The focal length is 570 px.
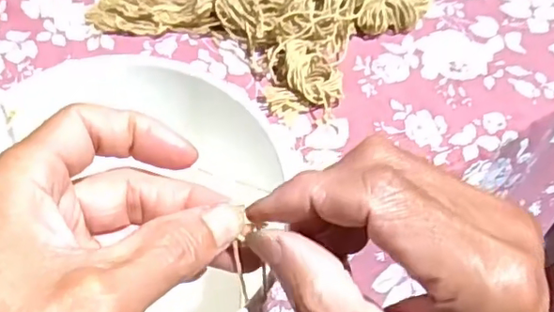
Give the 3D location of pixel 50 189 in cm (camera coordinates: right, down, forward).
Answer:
(-7.5, 1.1, 18.1)

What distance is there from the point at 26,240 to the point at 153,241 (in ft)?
0.129

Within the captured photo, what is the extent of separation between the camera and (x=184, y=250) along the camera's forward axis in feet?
0.608

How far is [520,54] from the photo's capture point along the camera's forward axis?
0.541 m

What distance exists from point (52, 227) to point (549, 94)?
443mm

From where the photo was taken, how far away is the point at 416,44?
0.551 meters

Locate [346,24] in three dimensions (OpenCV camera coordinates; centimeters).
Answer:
(5.6, -11.0, 53.3)

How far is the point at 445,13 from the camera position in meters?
0.584

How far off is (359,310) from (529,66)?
0.400 metres

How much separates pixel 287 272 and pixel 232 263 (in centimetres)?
2.7

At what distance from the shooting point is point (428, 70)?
526mm

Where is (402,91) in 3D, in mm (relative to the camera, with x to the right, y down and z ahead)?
(100, -50, 509)

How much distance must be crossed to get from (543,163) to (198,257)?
0.458m

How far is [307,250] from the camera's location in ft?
0.658

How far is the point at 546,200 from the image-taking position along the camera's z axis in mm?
602

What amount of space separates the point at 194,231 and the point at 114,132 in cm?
4.9

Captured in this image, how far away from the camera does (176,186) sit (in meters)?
0.216

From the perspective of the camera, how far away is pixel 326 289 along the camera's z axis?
0.198 meters
